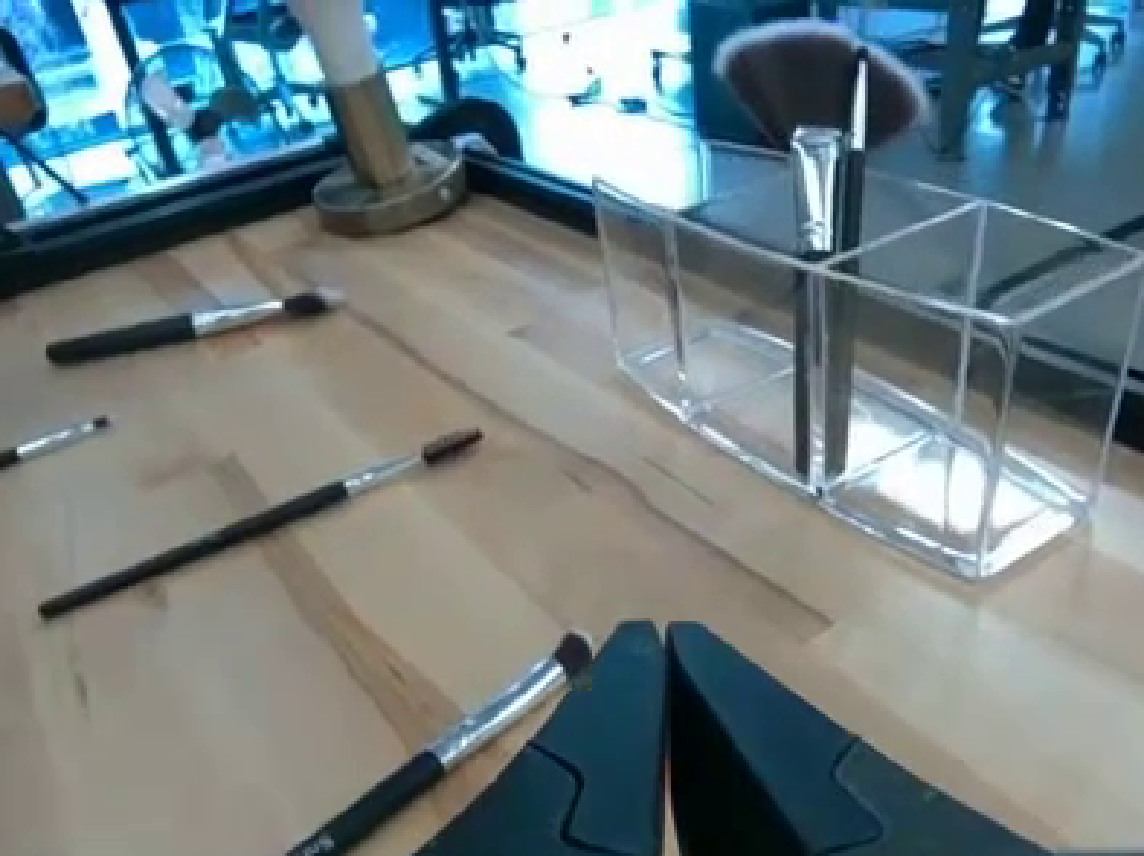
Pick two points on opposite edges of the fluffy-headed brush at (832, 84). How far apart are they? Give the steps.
True size ≈ 6.4 cm
Endpoints: (724, 84), (918, 84)
Size in pixels = 918 − 724 = 194 px
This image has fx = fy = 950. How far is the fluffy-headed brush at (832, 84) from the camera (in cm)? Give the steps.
Distance = focal length × true size ÷ size in pixels = 950 × 6.4 ÷ 194 = 31.3 cm
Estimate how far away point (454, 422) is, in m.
0.37
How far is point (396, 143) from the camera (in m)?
0.57
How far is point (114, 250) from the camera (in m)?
0.59
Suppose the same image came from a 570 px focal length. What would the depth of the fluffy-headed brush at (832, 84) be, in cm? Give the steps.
Distance = focal length × true size ÷ size in pixels = 570 × 6.4 ÷ 194 = 18.8 cm
